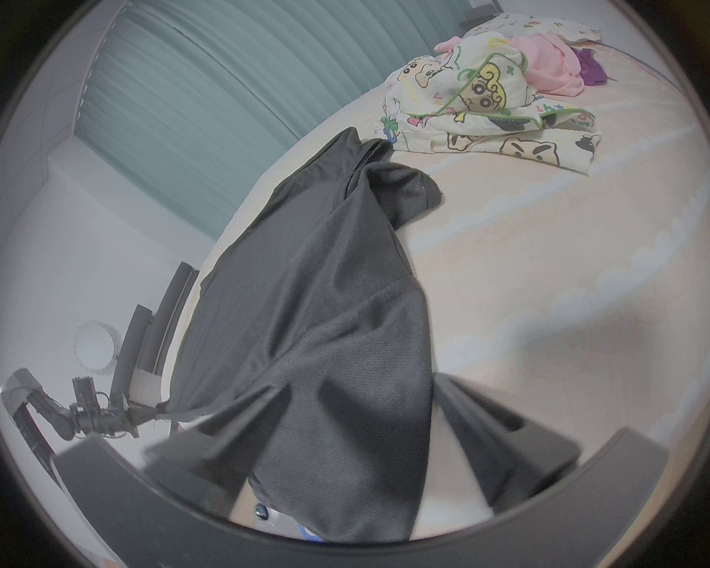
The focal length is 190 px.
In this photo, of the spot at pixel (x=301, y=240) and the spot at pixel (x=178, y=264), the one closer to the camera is the spot at pixel (x=301, y=240).
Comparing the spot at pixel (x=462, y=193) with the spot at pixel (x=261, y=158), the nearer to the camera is the spot at pixel (x=462, y=193).
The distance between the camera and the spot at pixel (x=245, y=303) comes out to 0.236 metres.
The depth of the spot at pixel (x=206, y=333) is 0.287 metres.
